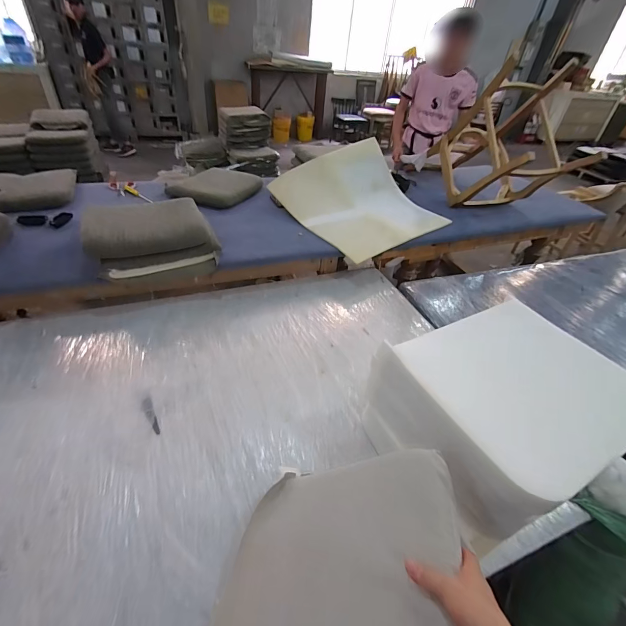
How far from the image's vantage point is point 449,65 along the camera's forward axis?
222.2cm

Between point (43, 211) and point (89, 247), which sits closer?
point (89, 247)

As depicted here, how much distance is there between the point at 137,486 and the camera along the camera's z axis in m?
0.82

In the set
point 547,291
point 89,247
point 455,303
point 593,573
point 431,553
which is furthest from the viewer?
point 547,291

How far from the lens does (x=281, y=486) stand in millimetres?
785

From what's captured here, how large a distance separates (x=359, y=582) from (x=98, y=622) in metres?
0.51

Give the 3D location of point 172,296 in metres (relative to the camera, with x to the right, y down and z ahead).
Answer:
(-0.594, -0.070, 1.430)

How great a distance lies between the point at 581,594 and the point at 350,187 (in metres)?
1.88

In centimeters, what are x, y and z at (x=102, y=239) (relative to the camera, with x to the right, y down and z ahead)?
(-75.9, -26.3, 121.9)

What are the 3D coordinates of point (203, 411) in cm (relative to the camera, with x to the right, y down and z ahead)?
(-32.1, 29.1, 99.2)

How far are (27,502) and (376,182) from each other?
1.98 metres

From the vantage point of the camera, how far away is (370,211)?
5.873 ft

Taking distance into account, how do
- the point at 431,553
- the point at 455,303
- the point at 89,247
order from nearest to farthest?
the point at 431,553
the point at 89,247
the point at 455,303

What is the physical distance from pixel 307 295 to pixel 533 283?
3.980 ft

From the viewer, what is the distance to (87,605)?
0.66 m

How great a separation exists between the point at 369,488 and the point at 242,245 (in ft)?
4.22

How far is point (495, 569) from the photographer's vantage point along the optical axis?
2.492 feet

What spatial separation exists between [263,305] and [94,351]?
0.61 metres

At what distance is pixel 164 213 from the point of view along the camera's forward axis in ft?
4.23

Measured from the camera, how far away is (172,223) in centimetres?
125.4

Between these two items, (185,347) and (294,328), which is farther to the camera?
(294,328)

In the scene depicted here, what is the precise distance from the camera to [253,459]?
0.90 metres

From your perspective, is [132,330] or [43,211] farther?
[43,211]
